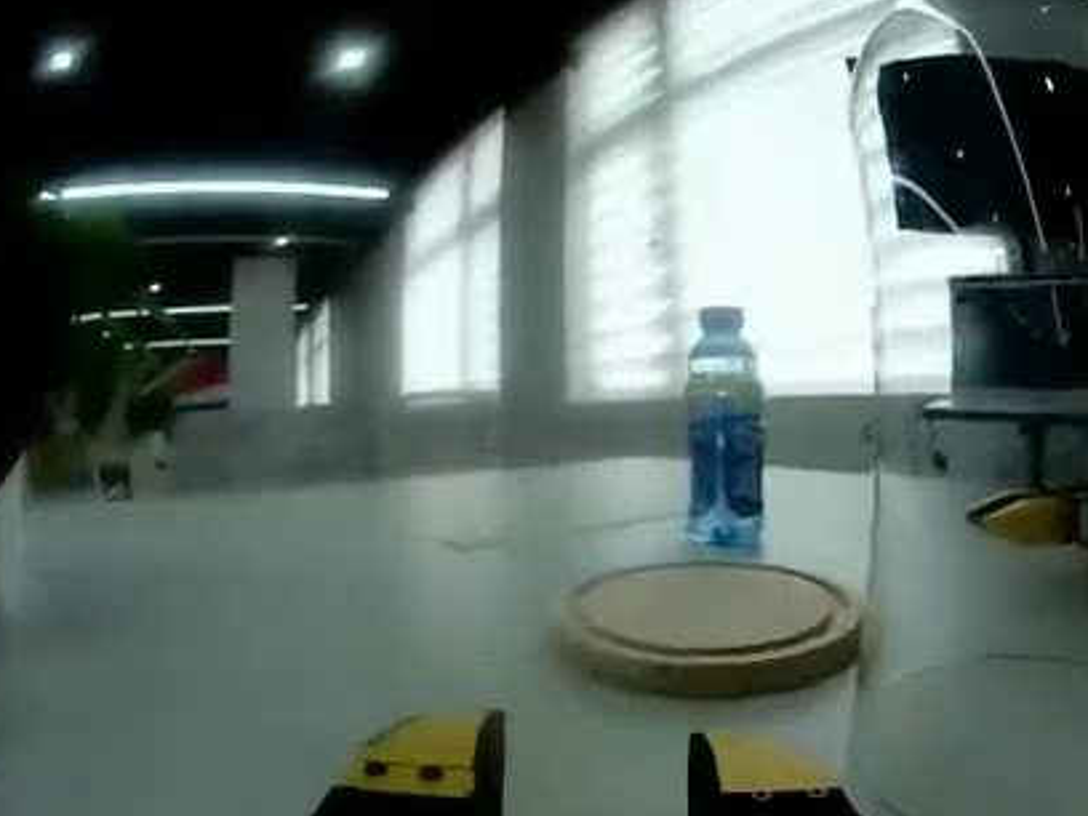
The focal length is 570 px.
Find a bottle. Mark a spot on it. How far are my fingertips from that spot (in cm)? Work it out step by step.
Where the fingertips would meet: pixel (607, 700), depth ~ 12.4 cm
Bottle: pixel (724, 390), depth ~ 48.4 cm
Ahead = object depth - fingertip depth = 48.4 - 12.4 = 36.0 cm
Right of the fingertips ~ 9.5 cm
Down from the fingertips ~ -13.1 cm
Distance = sqrt(ahead**2 + right**2 + down**2) = sqrt(36.0**2 + 9.5**2 + (-13.1)**2) = 39.5 cm
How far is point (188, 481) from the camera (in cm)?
91.2
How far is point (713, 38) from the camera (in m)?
1.602
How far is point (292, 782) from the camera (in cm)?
16.1
